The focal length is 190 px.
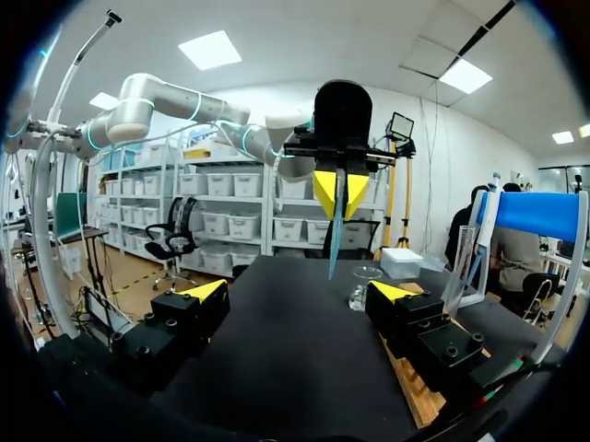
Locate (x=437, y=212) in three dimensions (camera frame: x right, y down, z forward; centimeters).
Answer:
(192.6, -5.2, 221.1)

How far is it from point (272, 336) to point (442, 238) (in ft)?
9.393

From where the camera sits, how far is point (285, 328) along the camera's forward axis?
0.298 metres

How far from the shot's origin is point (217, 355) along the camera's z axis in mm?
205

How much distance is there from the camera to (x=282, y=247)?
214.7 cm

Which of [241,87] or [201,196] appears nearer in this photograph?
[201,196]

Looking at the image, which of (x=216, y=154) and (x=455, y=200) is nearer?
(x=216, y=154)

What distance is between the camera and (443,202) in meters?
2.194

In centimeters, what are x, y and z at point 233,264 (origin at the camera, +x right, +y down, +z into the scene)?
(-71.9, 53.7, 201.5)

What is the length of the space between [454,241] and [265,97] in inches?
110.35

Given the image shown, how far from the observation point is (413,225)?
2255 mm

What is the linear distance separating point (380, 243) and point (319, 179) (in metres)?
1.964

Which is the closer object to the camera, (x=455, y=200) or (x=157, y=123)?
(x=455, y=200)

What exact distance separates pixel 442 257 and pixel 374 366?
2.875 meters

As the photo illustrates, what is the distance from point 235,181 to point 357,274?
5.838 ft

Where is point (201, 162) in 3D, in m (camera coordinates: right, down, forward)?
(-1.100, -0.604, 1.941)

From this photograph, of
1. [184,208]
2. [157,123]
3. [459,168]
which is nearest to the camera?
[184,208]

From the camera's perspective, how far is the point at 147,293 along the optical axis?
4.587 feet

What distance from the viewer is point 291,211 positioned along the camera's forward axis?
2.296 meters

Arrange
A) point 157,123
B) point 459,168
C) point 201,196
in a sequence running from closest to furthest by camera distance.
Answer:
point 201,196 → point 459,168 → point 157,123

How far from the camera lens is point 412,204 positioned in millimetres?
2243

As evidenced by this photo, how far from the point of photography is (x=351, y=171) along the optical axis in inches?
6.84

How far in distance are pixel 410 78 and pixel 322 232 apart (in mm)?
2276
